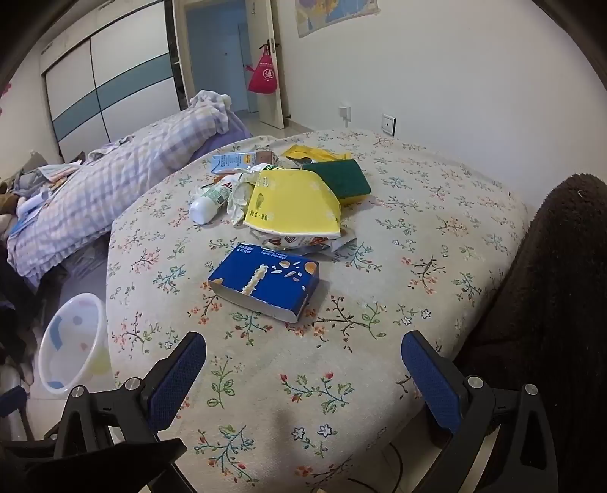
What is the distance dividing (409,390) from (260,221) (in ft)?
0.720

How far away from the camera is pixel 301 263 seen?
0.679ft

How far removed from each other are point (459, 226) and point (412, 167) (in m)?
0.207

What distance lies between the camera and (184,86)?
61.40 inches

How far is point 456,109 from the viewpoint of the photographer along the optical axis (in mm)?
517

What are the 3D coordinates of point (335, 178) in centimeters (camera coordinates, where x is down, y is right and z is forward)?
(-11.3, 3.8, 28.2)

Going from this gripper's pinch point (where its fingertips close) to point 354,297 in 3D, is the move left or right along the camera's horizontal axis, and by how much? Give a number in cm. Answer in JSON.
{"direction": "right", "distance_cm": 4.2}

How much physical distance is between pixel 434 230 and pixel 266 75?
2.166m

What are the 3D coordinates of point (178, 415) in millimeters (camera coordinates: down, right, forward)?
(115, -100, 135)

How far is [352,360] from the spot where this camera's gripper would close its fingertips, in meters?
0.059

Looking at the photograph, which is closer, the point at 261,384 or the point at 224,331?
the point at 261,384

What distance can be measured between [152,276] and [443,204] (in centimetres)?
42.8

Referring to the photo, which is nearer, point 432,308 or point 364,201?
point 432,308

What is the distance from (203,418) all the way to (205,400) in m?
0.015

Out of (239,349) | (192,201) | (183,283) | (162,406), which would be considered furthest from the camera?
(192,201)

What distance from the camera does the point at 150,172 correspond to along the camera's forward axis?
0.481 metres

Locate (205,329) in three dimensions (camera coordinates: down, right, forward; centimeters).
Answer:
(5.6, -9.1, 19.3)

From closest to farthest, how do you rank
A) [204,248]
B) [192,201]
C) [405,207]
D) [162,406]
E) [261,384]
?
[162,406]
[261,384]
[204,248]
[405,207]
[192,201]

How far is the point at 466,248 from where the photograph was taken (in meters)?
0.236

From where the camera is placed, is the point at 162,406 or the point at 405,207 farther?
the point at 405,207

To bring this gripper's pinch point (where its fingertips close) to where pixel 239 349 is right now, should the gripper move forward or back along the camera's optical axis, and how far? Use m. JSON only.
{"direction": "forward", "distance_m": 0.048}

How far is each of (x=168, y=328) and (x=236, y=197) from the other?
0.185m

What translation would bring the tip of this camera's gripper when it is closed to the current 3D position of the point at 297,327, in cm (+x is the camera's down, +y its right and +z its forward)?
(1.4, -0.8, 6.0)

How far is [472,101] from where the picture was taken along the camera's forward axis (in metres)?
0.443

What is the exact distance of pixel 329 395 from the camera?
0.146 metres

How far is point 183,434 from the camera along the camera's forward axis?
12.4cm

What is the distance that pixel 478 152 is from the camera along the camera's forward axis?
52.2 cm
